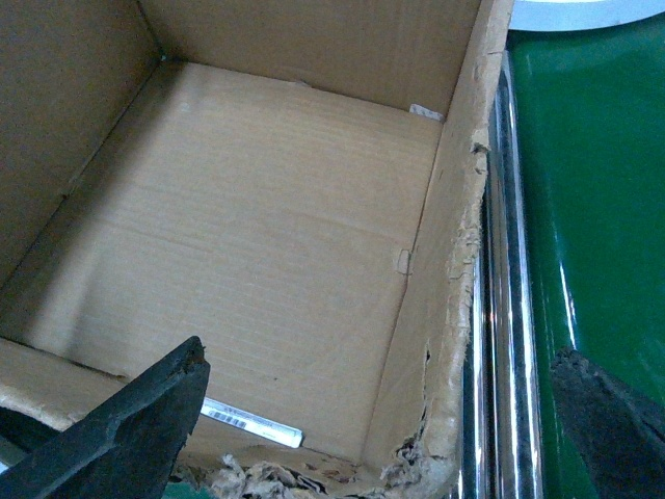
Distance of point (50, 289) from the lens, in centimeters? roughly 32.0 centimeters
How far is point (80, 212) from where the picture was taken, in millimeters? roughly 350 millimeters
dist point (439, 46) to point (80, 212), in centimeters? roughly 32.1 centimeters
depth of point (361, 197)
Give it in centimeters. roughly 35.2 centimeters
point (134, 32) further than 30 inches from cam no
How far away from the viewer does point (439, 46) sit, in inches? roughly 12.6 inches
